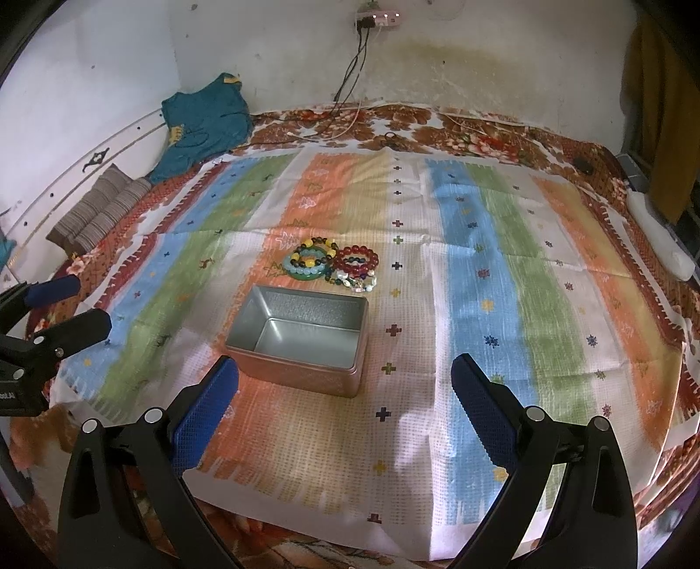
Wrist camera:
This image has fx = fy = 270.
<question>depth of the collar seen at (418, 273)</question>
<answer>The camera can't see the collar from here.</answer>
<question>Is a striped cloth visible? Answer yes or no.</question>
<answer>yes</answer>
<question>Need to know the nearer one: pixel (390, 351) or pixel (470, 279).</question>
<answer>Of pixel (470, 279) and pixel (390, 351), the one nearer the lens is pixel (390, 351).</answer>
